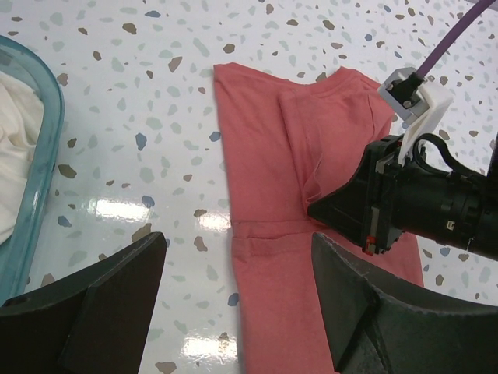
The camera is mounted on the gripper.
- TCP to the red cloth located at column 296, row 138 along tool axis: 0.239 meters
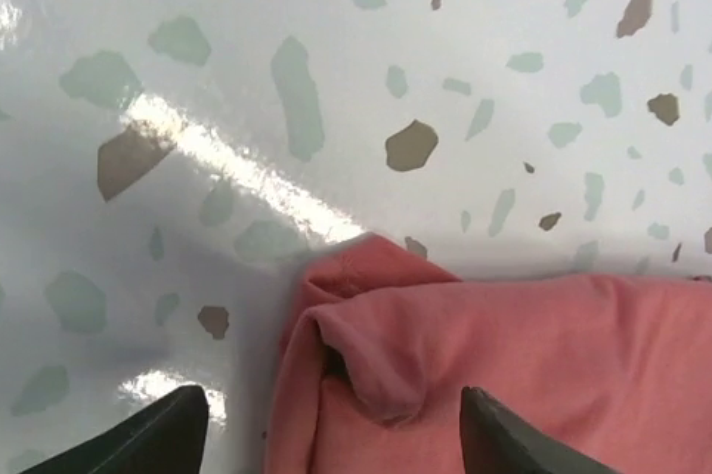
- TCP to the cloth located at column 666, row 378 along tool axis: 0.048 meters
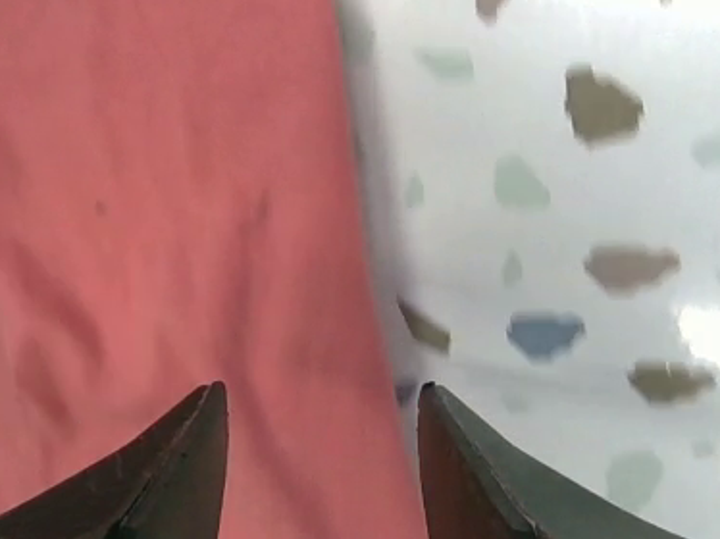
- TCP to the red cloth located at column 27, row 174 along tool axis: 0.096 meters
